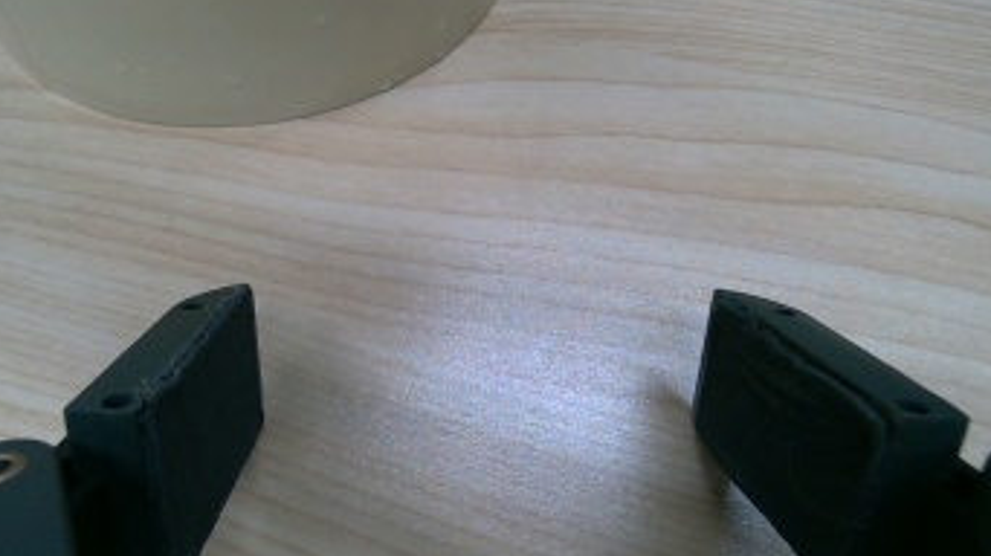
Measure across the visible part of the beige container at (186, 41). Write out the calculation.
Actual size ≈ 9.7 cm
Edge pixels: (1, 41), (459, 41)
Apparent size = 459 - 1 = 458 px
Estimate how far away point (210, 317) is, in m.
0.078
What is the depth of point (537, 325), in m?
0.111
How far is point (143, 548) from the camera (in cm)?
6.4
